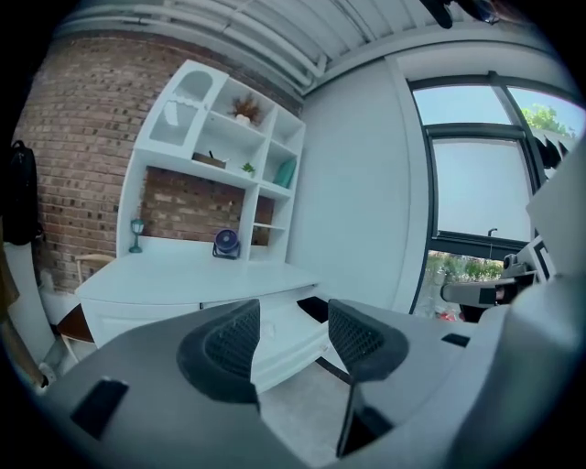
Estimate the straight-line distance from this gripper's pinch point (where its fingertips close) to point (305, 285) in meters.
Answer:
0.576

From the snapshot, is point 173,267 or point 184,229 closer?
point 173,267

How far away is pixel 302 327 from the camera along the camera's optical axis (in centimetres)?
48.7

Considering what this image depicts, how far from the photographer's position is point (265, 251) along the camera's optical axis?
3.708 feet

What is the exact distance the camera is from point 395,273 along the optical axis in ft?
2.032

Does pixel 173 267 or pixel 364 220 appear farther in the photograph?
pixel 364 220

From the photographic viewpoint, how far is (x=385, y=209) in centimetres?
69.9

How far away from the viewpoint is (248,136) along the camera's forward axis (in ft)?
2.579

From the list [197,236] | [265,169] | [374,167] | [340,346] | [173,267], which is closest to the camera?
[340,346]

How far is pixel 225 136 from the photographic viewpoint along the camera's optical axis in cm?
79.1

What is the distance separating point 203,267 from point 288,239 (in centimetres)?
77.7

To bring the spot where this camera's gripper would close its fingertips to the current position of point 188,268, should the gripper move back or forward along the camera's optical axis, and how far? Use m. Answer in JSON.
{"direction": "forward", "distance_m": 0.421}

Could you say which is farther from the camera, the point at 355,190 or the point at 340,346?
the point at 355,190

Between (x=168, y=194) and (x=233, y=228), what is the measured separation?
0.518 m

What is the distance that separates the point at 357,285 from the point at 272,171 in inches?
42.10

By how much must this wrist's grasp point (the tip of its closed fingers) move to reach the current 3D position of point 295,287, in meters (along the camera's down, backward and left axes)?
(0.197, -0.493, 0.006)

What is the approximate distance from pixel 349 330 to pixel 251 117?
3.753ft

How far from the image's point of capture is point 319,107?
119.4 cm

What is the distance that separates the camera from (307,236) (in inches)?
43.24

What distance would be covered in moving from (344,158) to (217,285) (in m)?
1.107

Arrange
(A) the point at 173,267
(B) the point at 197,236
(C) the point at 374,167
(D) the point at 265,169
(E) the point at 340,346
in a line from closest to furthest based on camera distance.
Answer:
(E) the point at 340,346 < (A) the point at 173,267 < (C) the point at 374,167 < (B) the point at 197,236 < (D) the point at 265,169

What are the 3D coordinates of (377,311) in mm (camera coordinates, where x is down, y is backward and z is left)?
(43, -62, -44)

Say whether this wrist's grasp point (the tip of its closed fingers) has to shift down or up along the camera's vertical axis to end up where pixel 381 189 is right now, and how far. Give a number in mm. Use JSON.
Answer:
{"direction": "up", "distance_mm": 308}

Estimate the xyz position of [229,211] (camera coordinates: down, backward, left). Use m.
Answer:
(-0.161, -0.998, 0.503)

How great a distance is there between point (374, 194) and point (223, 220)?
1047 millimetres

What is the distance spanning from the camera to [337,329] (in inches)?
3.10

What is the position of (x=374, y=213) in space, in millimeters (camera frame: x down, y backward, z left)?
(-107, -740, -467)
